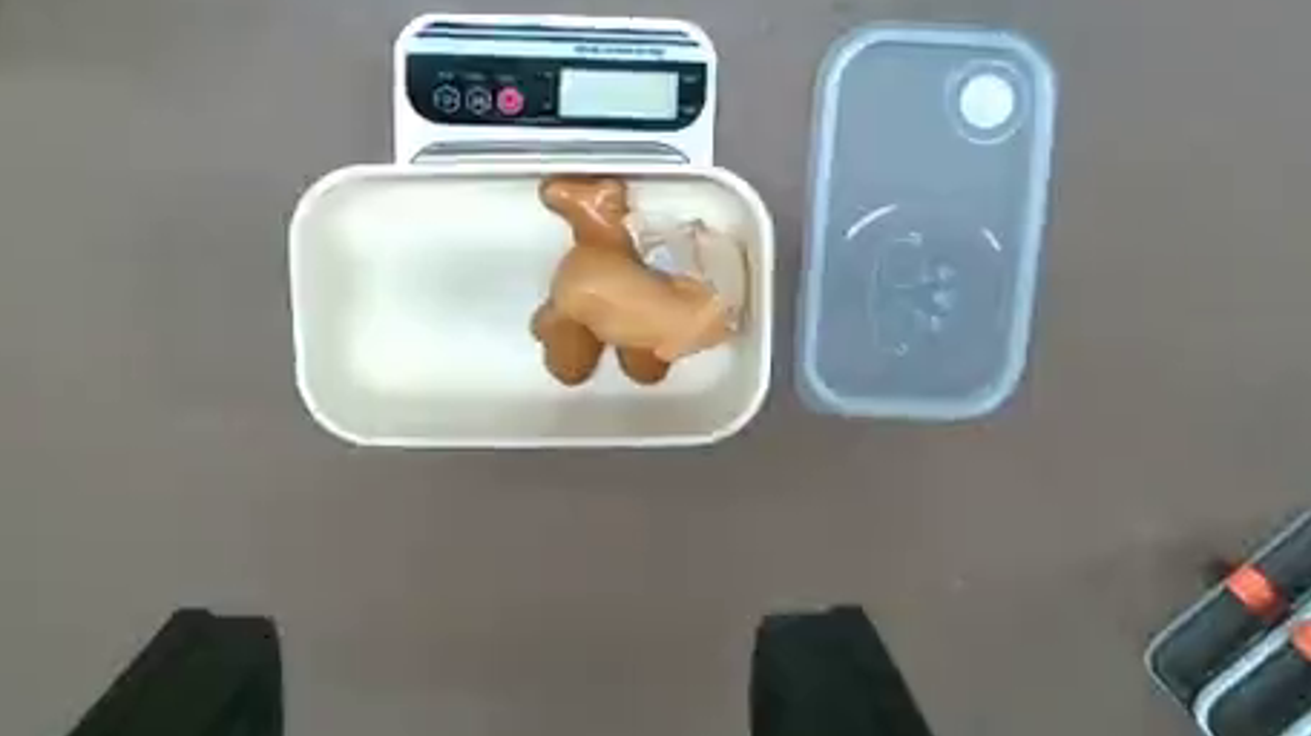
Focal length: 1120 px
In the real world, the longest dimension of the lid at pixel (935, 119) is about 7.5 inches.
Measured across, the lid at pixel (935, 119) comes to 4.5 inches.
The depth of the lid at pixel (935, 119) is 21.1 inches.
